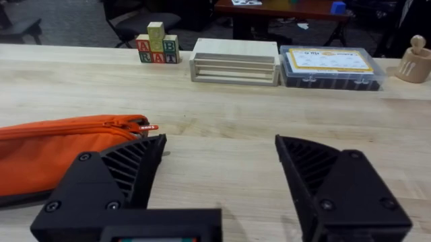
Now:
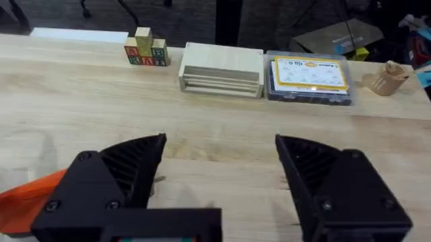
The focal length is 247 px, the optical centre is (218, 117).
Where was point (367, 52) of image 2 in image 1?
hidden
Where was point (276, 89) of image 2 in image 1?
[294, 71]
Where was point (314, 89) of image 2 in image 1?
[336, 71]
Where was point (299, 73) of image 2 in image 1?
[317, 60]
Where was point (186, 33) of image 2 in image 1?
hidden
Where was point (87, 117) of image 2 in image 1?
[90, 102]
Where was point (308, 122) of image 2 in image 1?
[334, 104]
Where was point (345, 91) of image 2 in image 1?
[371, 72]
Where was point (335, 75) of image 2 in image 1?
[356, 61]
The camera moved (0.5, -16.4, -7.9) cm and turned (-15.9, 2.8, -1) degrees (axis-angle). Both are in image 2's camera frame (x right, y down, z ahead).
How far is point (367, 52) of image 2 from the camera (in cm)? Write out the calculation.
Same point in image 1: hidden, so can't triangulate
Depth ≈ 188.2 cm
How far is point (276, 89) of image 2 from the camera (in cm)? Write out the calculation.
Same point in image 1: (294, 71)
Lens distortion: small
Corrected for the turn = (294, 71) rotated by (15.9, -2.8, 1) degrees = (289, -3)
Parallax in y = -3 - 89 = -92 px
Pixels from centre = -3 - 117 = -120 px
Depth = (focal length · move down - pixels from centre · move ahead) / parallax = (247 · (-16.4) - (-120) · (-7.9)) / (-92) = (-4050.8 - 948) / (-92) = -4998.8 / (-92) = 54.3 cm
